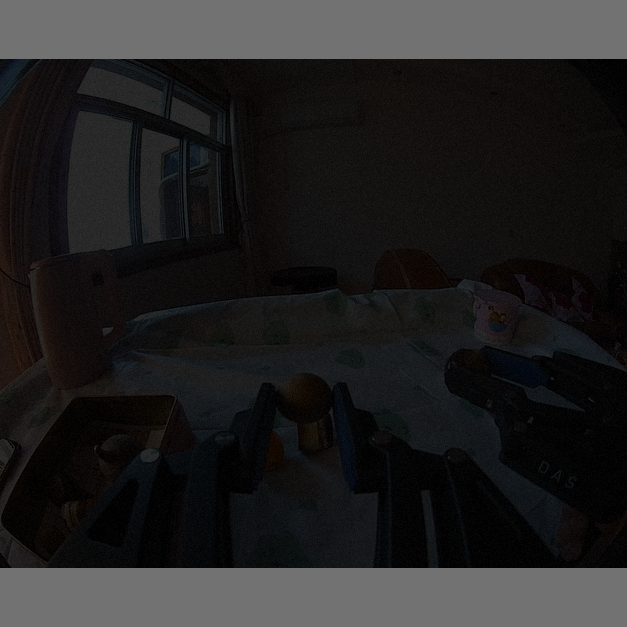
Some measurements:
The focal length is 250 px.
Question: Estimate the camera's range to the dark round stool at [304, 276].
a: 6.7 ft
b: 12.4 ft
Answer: a

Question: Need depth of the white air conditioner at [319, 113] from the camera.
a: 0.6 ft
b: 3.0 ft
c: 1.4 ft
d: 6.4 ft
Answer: d

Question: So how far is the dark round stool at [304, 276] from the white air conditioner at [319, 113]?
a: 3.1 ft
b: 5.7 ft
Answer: b

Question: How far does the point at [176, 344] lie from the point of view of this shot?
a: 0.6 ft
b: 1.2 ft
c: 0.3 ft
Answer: b

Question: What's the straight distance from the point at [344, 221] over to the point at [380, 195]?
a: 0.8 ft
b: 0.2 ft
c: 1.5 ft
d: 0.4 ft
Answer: c

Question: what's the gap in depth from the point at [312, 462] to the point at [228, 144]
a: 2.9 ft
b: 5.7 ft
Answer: b

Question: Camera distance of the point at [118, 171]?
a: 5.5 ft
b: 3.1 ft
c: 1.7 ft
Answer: b

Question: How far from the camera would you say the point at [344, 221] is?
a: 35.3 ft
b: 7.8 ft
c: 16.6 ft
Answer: b

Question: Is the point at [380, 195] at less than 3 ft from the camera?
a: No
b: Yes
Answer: a

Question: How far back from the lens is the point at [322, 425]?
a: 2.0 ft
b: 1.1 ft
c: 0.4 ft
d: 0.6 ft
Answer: d

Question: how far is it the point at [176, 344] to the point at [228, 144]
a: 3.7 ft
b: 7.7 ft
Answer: b

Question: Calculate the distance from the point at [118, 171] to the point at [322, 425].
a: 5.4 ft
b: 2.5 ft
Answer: a

